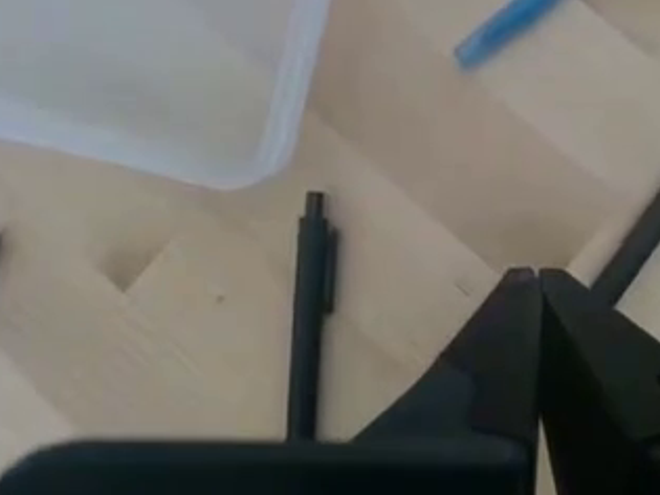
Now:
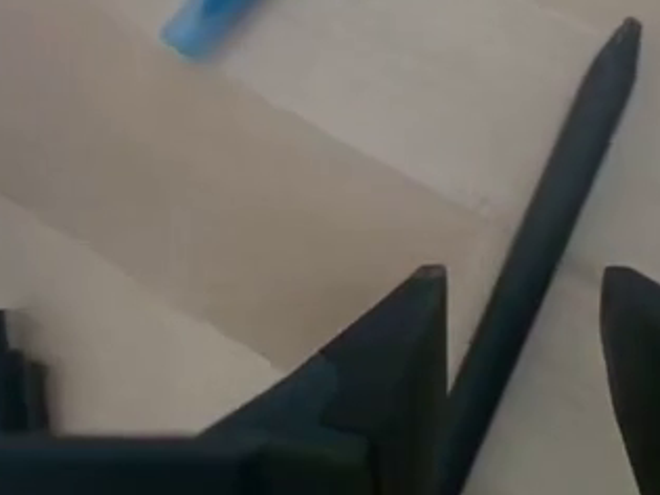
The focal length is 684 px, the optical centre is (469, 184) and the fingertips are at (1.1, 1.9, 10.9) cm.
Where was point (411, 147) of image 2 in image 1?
[587, 151]
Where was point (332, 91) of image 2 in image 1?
[546, 107]
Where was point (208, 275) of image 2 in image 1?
[450, 200]
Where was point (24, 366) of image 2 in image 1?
[328, 230]
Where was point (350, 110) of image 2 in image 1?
[555, 121]
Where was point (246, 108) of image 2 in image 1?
[493, 106]
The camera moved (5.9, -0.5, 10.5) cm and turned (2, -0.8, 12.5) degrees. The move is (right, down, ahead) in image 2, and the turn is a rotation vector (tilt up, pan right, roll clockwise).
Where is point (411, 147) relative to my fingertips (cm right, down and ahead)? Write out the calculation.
Same point in image 1: (587, 151)
Lens distortion: small
With the camera's turn undone = (587, 151) rotated by (-2, 0.8, -12.5) degrees = (589, 149)
Disparity in x = 589 - 411 = 178 px
Pixels from centre = 589 - 469 = 120 px
Depth = (focal length * move right - pixels from centre * move ahead) / disparity = (684 * 5.9 - 120 * 10.5) / 178 = (4035.6 - 1260) / 178 = 2775.6 / 178 = 15.6 cm
Right of the camera = (x - centre x) * depth / focal length = (411 - 469) * 15.6 / 684 = -1.3 cm
Down from the camera = (y - centre y) * depth / focal length = (147 - 184) * 15.6 / 684 = -0.8 cm
Offset = (right, down, depth) - fingertips = (-1.3, -0.8, 15.6) - (1.1, 1.9, 10.9) = (-2.4, -2.7, 4.7) cm
Between the fingers? no
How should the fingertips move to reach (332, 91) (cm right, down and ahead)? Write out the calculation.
Same point in image 1: (546, 107)
Lens distortion: small
With the camera's turn undone = (546, 107) rotated by (-2, 0.8, -12.5) degrees = (539, 115)
Disparity in x = 539 - 332 = 207 px
Pixels from centre = 539 - 469 = 70 px
Depth = (focal length * move right - pixels from centre * move ahead) / disparity = (684 * 5.9 - 70 * 10.5) / 207 = (4035.6 - 735) / 207 = 3300.6 / 207 = 15.9 cm
Right of the camera = (x - centre x) * depth / focal length = (332 - 469) * 15.9 / 684 = -3.2 cm
Down from the camera = (y - centre y) * depth / focal length = (91 - 184) * 15.9 / 684 = -2.2 cm
Offset = (right, down, depth) - fingertips = (-3.2, -2.2, 15.9) - (1.1, 1.9, 10.9) = (-4.3, -4.1, 5.0) cm
Between the fingers? no
